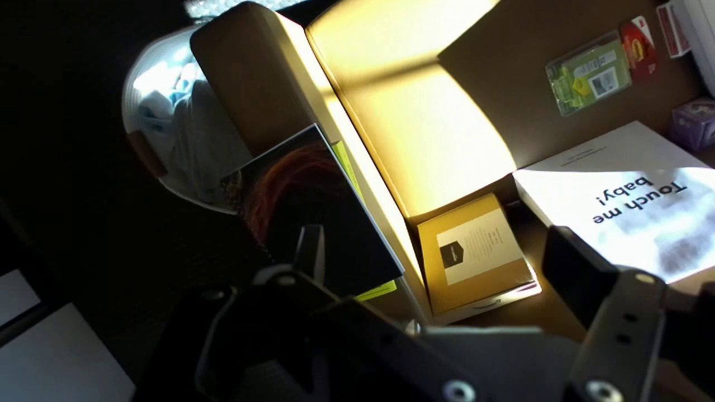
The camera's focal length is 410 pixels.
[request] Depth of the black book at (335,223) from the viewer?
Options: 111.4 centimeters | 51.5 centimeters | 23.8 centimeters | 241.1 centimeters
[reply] 51.5 centimeters
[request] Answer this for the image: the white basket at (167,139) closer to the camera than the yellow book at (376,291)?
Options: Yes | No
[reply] No
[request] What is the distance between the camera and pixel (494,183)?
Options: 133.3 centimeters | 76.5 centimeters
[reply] 76.5 centimeters
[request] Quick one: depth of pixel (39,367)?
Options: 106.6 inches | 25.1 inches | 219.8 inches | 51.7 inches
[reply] 51.7 inches
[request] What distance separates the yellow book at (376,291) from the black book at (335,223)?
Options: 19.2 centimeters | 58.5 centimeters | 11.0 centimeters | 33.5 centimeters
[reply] 11.0 centimeters
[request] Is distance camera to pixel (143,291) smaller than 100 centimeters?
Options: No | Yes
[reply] No
